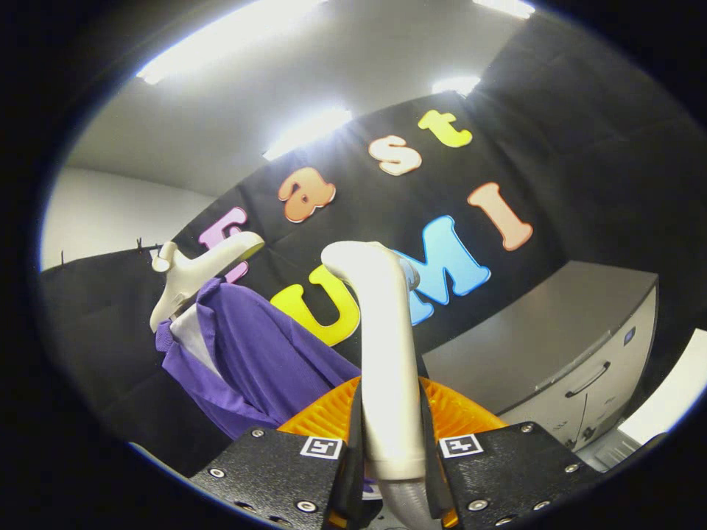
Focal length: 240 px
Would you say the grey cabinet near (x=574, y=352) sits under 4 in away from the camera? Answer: nope
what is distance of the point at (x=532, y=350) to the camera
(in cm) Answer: The point at (x=532, y=350) is at a depth of 33.0 cm.
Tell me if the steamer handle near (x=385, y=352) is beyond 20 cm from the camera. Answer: nope
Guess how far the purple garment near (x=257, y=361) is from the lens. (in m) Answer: The camera sees the purple garment near (x=257, y=361) at a depth of 0.328 m.
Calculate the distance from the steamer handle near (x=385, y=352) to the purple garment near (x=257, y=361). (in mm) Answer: Going straight from the steamer handle near (x=385, y=352) to the purple garment near (x=257, y=361) covers 298 mm.
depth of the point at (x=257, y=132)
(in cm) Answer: The distance between the lens and the point at (x=257, y=132) is 230.8 cm.
